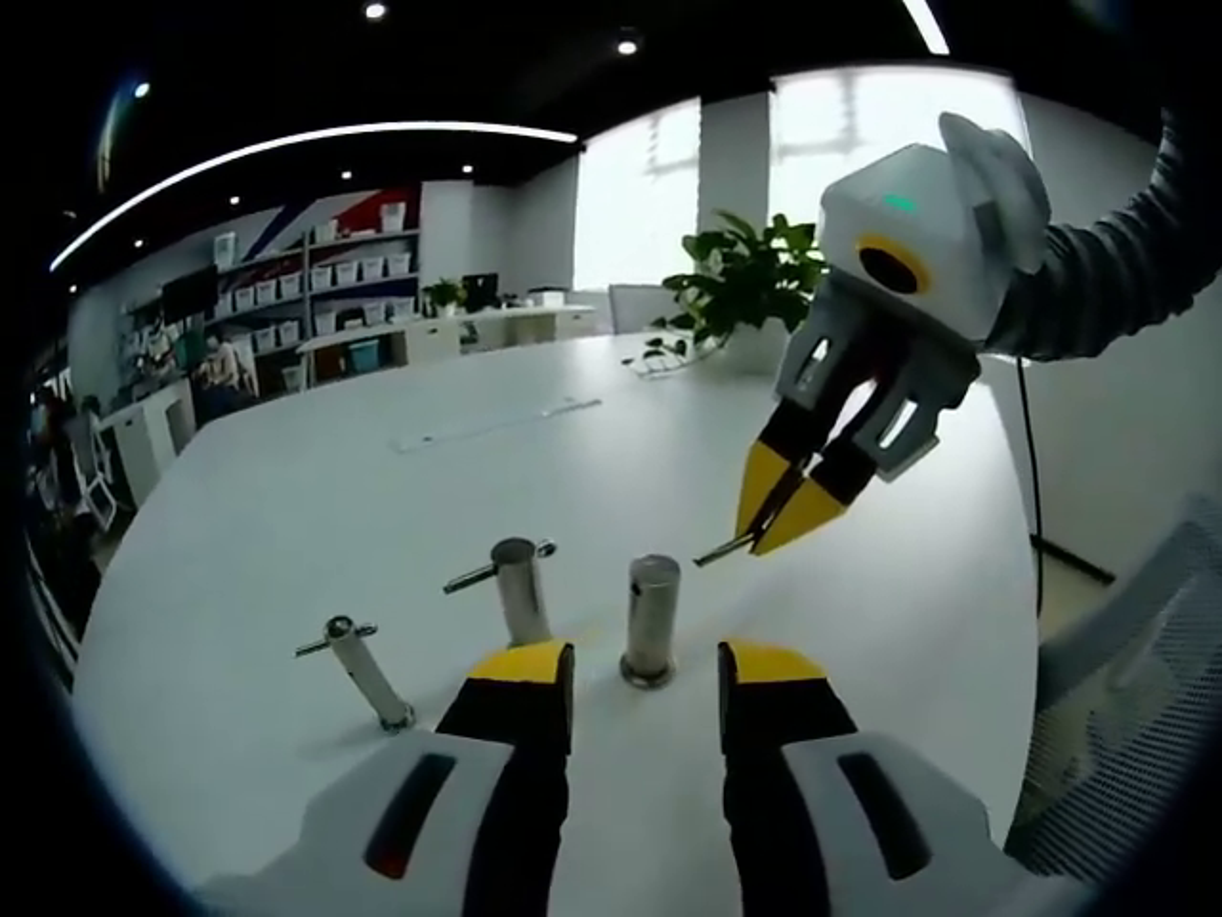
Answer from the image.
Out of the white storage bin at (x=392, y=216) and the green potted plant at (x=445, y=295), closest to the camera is the green potted plant.
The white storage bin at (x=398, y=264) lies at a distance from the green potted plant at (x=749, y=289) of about 506cm.
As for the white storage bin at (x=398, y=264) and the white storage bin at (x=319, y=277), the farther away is the white storage bin at (x=398, y=264).
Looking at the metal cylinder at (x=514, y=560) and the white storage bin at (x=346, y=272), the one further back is the white storage bin.
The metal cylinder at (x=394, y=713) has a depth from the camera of 12cm.
